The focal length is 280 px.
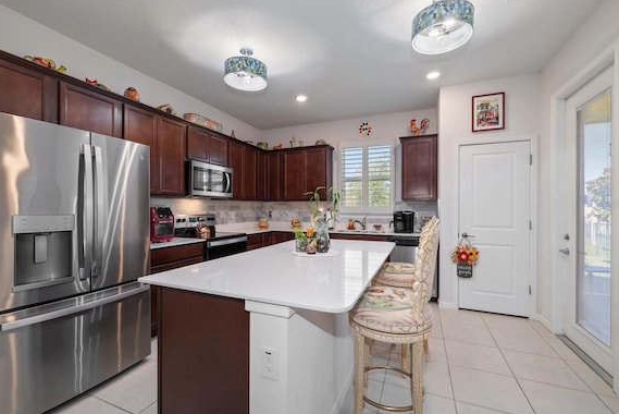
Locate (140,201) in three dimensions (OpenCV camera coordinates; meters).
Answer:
(-1.35, -0.05, 2.26)

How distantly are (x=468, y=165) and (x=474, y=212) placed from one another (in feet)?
1.91

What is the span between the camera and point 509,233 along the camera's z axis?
3293mm

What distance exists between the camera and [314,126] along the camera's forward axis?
16.8ft

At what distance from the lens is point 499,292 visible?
11.0ft

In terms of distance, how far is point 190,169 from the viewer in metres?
3.36

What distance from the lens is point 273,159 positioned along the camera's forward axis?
5021 millimetres

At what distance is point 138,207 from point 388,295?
1.99m

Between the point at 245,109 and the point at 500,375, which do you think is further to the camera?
the point at 245,109

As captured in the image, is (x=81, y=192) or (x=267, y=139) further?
(x=267, y=139)

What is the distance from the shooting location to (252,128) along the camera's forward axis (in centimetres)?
531

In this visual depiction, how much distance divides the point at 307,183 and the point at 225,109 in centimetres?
173

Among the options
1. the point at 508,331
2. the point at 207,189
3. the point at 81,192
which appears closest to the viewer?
the point at 81,192

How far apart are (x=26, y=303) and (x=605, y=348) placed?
3.95 meters

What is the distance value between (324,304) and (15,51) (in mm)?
3056

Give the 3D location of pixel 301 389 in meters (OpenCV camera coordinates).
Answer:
(-0.03, 0.80, 1.25)

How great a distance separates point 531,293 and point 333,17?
350cm

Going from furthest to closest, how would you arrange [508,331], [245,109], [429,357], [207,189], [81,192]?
[245,109]
[207,189]
[508,331]
[429,357]
[81,192]

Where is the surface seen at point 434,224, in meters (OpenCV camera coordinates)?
(0.73, 0.10, 1.68)

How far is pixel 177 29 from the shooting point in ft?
7.81

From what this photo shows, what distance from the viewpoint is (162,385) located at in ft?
4.81

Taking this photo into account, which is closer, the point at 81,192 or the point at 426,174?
the point at 81,192

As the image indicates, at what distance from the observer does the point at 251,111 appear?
4.48 metres
